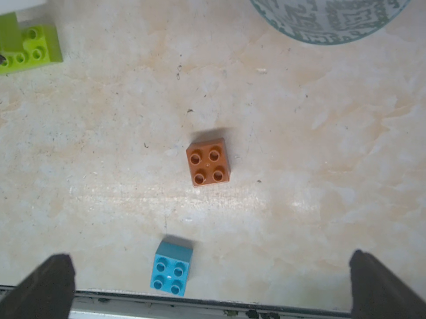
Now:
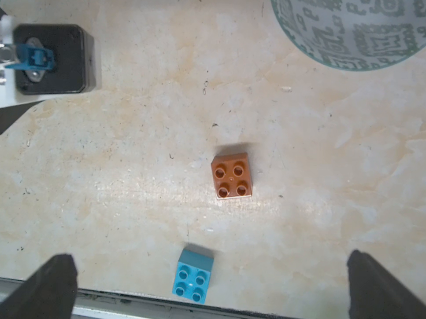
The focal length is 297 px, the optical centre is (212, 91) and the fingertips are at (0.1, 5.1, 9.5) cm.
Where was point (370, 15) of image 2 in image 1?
out of view
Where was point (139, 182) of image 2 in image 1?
[113, 174]
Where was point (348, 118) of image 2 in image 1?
[324, 98]
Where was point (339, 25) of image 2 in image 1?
[311, 3]
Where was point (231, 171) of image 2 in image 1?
[207, 157]
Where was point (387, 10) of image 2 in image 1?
out of view
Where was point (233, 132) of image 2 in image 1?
[208, 117]
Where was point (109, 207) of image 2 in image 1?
[82, 202]
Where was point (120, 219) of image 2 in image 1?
[94, 214]
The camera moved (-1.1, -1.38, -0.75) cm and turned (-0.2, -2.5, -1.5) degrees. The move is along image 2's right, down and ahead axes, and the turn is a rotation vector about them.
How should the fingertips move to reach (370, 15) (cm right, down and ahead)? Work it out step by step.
Match in image 1: out of view, so can't triangulate
Depth ≈ 22.3 cm
Right of the camera ≈ 11.9 cm
Down from the camera ≈ -5.3 cm
From the fingertips = (right, down, depth) - fingertips = (11.9, -5.3, 22.3) - (0.1, 5.1, 9.5) = (11.8, -10.4, 12.8) cm
Would the fingertips close on that exact spot? no
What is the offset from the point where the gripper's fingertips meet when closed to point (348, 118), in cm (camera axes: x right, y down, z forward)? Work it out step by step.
Match in image 1: (324, 98)
Lens distortion: small, but non-square pixels can throw off triangulation
Depth ≈ 24.7 cm
Right of the camera = (x - centre x) × depth / focal length = (348 - 212) × 24.7 / 297 = 11.3 cm
Down from the camera = (y - centre y) × depth / focal length = (118 - 91) × 24.7 / 297 = 2.2 cm
From the fingertips = (right, down, depth) - fingertips = (11.3, 2.2, 24.7) - (0.1, 5.1, 9.5) = (11.2, -2.9, 15.2) cm
Would the fingertips close on that exact spot? no
